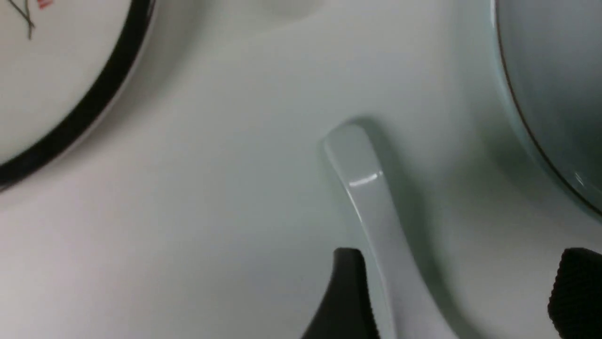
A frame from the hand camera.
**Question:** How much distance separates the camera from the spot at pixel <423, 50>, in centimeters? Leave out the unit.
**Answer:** 16.4

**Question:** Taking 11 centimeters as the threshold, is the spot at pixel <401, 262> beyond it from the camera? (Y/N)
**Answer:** Y

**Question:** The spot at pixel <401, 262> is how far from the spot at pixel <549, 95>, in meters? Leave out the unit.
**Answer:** 0.081

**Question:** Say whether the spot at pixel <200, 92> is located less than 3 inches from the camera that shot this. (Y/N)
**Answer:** N

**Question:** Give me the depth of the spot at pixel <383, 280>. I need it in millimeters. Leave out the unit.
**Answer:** 162

